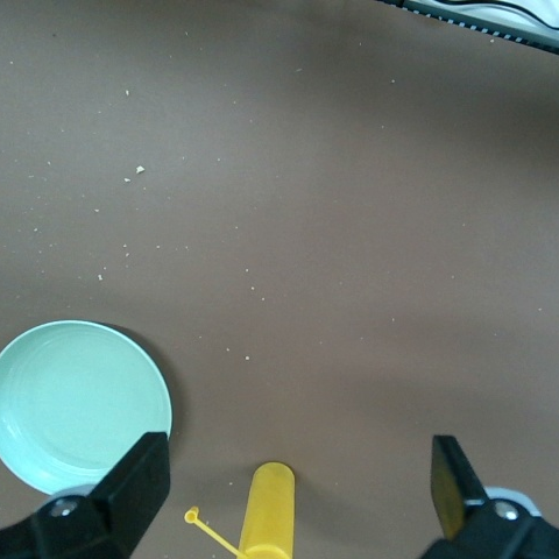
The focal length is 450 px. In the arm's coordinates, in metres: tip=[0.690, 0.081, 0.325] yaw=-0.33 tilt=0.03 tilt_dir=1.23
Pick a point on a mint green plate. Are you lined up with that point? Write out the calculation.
Mint green plate: pixel (73, 393)
Where the gripper would land: (322, 310)
Error right in the picture ≈ -0.275 m
Error up in the picture ≈ -0.089 m
Picture right, in the arm's axes = (cos(yaw), sin(yaw)) = (cos(-0.33), sin(-0.33)) = (0.946, -0.324)
Picture up, in the arm's axes = (-sin(yaw), cos(yaw)) = (0.324, 0.946)
Move = error right × picture right + error up × picture up = -0.275 × (0.946, -0.324) + (-0.089) × (0.324, 0.946) = (-0.289, 0.005) m
Target = tip + move = (0.690, 0.081) + (-0.289, 0.005) = (0.401, 0.086) m
Distance to move = √((-0.289)² + 0.005²) = 0.289 m
Lined up (within 0.02 m)? 0.289 ≥ 0.02, so no
